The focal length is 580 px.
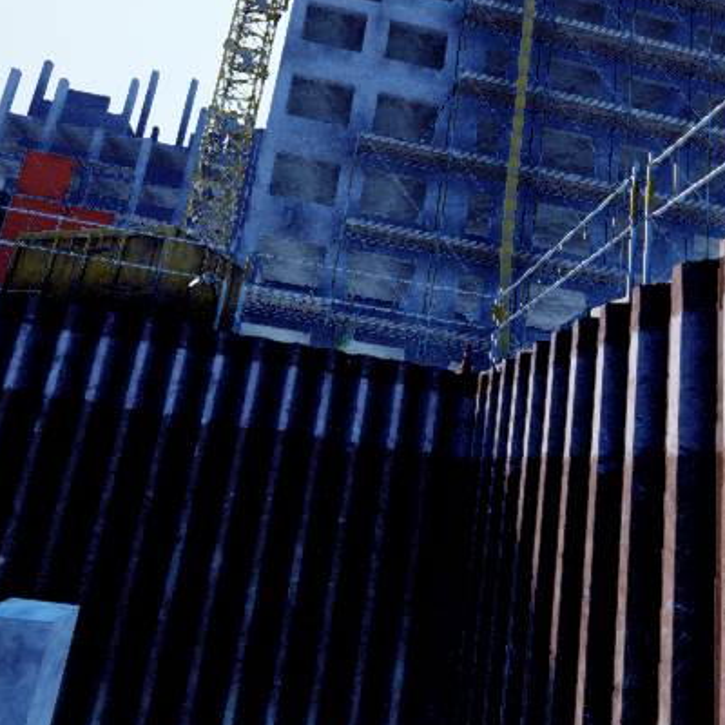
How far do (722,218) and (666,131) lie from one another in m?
4.96

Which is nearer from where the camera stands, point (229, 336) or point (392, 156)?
point (229, 336)

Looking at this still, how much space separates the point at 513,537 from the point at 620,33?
94.5ft

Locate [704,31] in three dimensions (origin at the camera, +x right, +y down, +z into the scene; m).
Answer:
(18.64, -18.06, 30.02)

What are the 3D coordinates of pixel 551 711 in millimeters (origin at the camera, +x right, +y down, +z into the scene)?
(1494, 2721, 4587)

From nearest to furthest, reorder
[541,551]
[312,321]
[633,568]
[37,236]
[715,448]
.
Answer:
[715,448] → [633,568] → [541,551] → [37,236] → [312,321]

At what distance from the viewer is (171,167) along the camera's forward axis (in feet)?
179

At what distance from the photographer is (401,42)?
29.4m

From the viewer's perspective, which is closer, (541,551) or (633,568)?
(633,568)

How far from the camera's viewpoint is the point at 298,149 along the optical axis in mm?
25684

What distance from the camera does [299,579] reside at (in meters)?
7.61

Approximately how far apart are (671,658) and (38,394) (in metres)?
7.56

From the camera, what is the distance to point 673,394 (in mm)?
3605

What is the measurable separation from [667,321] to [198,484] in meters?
5.95

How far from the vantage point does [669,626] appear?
3.33 m

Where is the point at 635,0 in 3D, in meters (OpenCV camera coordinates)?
(13.24, -17.55, 26.80)

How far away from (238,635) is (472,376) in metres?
4.53

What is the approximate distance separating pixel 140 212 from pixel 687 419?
56.5 meters

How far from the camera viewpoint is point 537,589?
5217 millimetres

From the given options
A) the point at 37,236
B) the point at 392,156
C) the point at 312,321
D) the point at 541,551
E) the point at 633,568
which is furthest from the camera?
the point at 392,156

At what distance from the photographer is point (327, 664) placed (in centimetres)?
747

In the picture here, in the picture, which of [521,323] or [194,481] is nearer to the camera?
[194,481]

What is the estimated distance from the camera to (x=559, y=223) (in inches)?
1145
